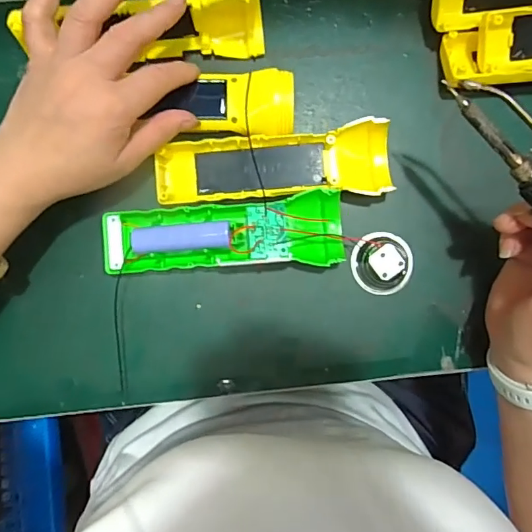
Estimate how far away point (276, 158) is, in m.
0.325
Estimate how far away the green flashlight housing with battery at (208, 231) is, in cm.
33.2
